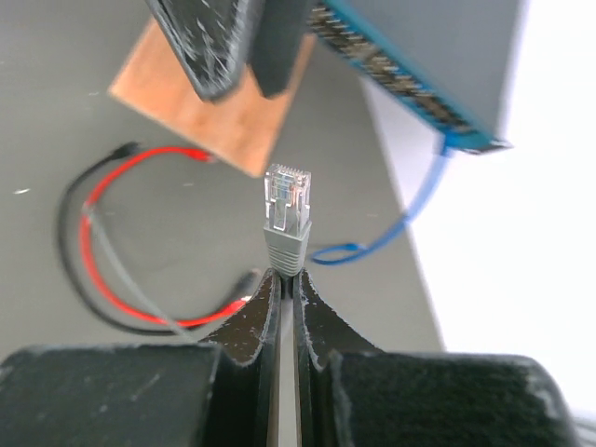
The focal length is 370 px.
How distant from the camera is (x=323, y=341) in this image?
0.080m

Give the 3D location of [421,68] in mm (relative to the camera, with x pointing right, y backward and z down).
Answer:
(104, -306, -134)

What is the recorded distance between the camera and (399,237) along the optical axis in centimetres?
71.9

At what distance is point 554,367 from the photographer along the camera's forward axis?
1.969ft

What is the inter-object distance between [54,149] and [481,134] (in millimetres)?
464

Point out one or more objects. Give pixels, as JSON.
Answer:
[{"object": "blue cable", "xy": [410, 214]}, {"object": "clear plug", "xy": [287, 209]}]

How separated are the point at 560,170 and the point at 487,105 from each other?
23.9cm

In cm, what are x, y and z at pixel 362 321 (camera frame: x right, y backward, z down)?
(11.5, -64.9, 16.9)

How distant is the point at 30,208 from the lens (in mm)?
398

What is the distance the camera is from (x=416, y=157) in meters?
0.678

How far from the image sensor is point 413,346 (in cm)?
71.7

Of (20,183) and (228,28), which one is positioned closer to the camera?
(228,28)

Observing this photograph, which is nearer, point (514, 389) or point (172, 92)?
point (514, 389)

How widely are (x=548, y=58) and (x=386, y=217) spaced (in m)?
0.347

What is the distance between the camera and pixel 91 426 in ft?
0.101

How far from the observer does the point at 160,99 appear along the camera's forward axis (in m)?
0.478

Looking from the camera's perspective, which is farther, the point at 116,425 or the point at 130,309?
the point at 130,309

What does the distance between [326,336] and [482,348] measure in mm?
741
